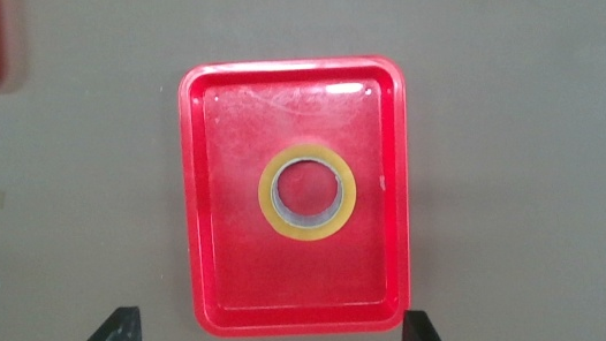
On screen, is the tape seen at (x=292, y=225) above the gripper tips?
Yes.
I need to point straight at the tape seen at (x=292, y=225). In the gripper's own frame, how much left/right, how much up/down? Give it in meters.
Shift 0.002 m left and 0.057 m down.
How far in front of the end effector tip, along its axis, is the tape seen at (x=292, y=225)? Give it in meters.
0.345 m from the fingertips.
